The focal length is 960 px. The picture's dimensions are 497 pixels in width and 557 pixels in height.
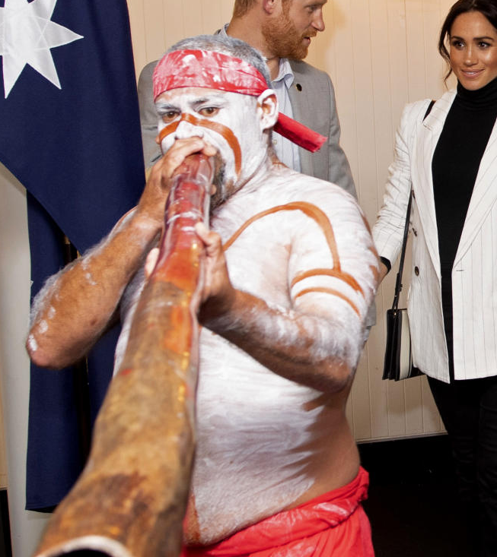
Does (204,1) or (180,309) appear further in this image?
(204,1)

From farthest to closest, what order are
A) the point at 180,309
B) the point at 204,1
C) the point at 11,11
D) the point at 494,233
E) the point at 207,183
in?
the point at 204,1 → the point at 494,233 → the point at 11,11 → the point at 207,183 → the point at 180,309

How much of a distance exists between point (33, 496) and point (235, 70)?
1.13m

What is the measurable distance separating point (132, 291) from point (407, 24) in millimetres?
3224

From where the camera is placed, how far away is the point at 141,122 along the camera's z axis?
2271 mm

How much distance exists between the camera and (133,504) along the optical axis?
59 cm

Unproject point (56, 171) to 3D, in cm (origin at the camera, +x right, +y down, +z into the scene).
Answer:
(-39, -22, 195)

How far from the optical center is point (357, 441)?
4.20 meters

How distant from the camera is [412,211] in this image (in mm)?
2730

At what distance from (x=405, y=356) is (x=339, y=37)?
190 centimetres

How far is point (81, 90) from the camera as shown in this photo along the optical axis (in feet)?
6.49

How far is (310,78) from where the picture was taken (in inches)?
108

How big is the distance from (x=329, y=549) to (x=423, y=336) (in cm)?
146

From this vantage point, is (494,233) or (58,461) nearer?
(58,461)

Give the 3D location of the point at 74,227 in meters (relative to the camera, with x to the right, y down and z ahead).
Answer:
(-0.35, -0.10, 1.96)

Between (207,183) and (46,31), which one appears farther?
(46,31)

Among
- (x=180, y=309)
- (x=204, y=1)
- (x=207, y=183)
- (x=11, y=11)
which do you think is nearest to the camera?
(x=180, y=309)

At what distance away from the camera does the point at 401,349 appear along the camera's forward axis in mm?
2706

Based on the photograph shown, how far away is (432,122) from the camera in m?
2.68

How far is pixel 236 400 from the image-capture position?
1.20 metres

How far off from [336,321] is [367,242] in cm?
19

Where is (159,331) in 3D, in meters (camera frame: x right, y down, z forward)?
(-0.07, 0.04, 0.72)

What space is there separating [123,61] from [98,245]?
0.84 meters
